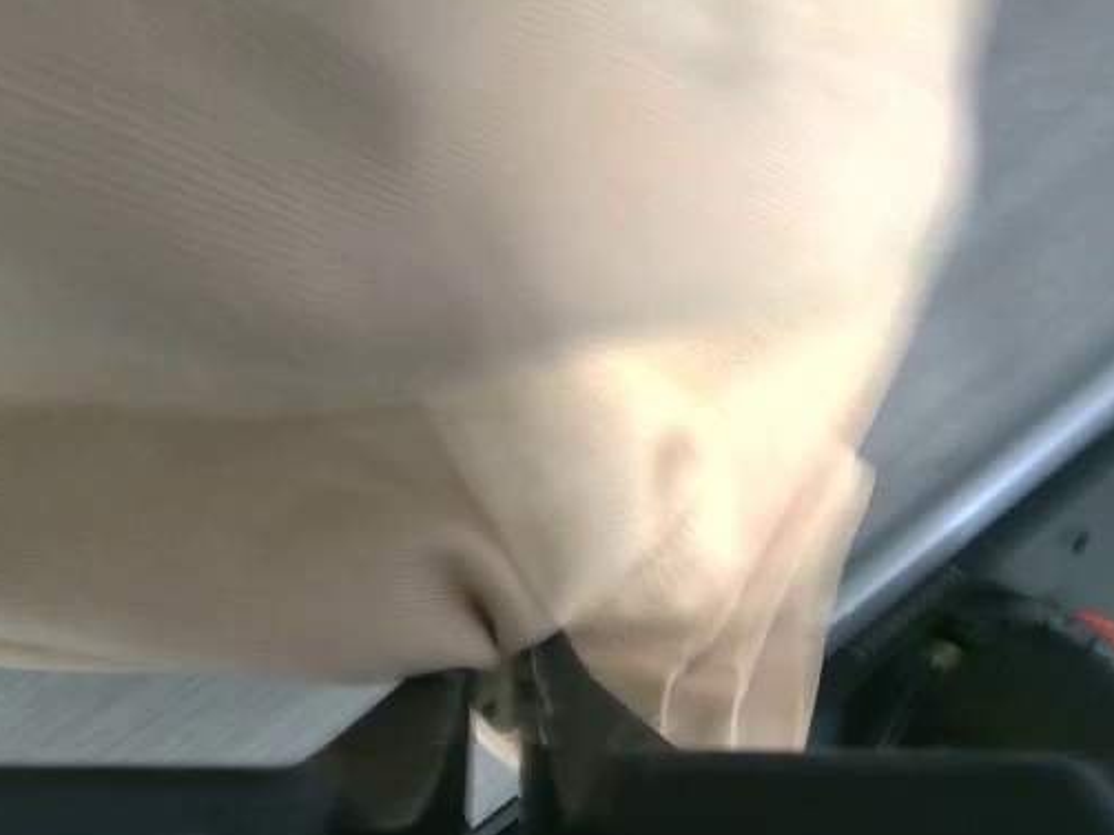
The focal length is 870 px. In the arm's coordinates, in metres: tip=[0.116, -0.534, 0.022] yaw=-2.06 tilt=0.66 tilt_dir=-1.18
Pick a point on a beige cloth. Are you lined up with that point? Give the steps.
Beige cloth: pixel (308, 331)
Spot straight below the gripper: (500, 625)
Error right in the image: about -0.030 m
Error up in the image: about 0.053 m
Image right, in the arm's axes = (cos(yaw), sin(yaw)) = (cos(-2.06), sin(-2.06)) = (-0.470, -0.883)
Image up, in the arm's axes = (-sin(yaw), cos(yaw)) = (0.883, -0.470)
Move = error right * image right + error up * image up = -0.030 * (-0.470, -0.883) + 0.053 * (0.883, -0.470) = (0.061, 0.002) m
Target = tip + move = (0.116, -0.534) + (0.061, 0.002) = (0.177, -0.532) m
Distance to move = sqrt(0.061^2 + 0.002^2) = 0.061 m
Lined up (within 0.02 m)? 0.061 >= 0.02, so no
